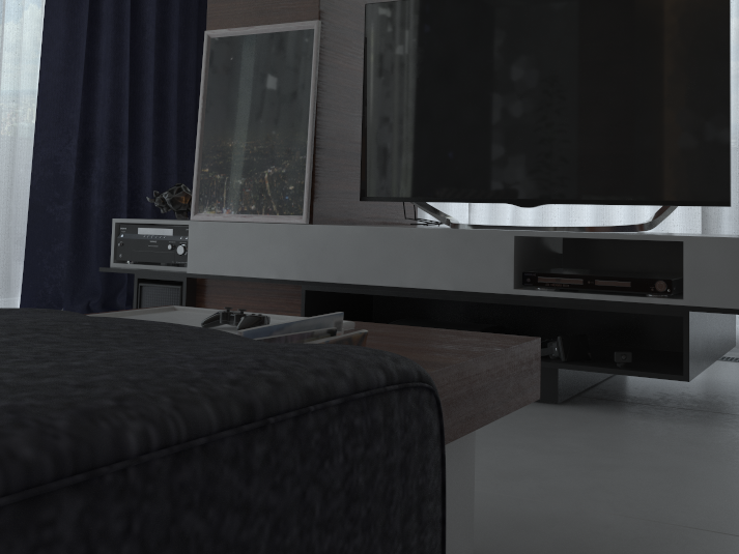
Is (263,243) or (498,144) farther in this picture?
(263,243)

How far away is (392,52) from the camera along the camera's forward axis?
3.11 meters

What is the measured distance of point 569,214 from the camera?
13.8 ft

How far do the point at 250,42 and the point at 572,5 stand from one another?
1.15 meters

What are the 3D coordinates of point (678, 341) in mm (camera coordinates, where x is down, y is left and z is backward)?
(202, -982, -2945)

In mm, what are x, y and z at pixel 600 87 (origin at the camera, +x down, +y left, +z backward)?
(-581, -714, -2761)

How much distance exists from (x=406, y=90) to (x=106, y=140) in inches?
79.5

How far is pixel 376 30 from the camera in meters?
3.14

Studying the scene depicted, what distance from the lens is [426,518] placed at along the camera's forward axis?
0.24 m

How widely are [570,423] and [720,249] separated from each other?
24.1 inches

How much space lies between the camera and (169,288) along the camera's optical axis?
3380mm

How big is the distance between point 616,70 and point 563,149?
292 mm

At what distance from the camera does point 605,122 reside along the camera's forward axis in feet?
9.06

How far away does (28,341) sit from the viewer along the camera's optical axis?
0.67ft

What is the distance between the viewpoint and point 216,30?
10.8 ft

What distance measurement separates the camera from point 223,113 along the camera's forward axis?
327cm

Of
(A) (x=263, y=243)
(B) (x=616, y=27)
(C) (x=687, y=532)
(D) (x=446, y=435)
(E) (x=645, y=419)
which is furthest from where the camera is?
(A) (x=263, y=243)

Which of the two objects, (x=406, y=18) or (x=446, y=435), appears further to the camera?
(x=406, y=18)

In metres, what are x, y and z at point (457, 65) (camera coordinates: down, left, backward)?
(-0.70, -0.29, -2.99)

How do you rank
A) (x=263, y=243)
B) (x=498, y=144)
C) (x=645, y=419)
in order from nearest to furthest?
(x=645, y=419), (x=498, y=144), (x=263, y=243)

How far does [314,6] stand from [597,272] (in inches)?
51.7

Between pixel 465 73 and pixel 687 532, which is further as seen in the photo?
pixel 465 73

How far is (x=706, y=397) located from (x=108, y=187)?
2977 mm
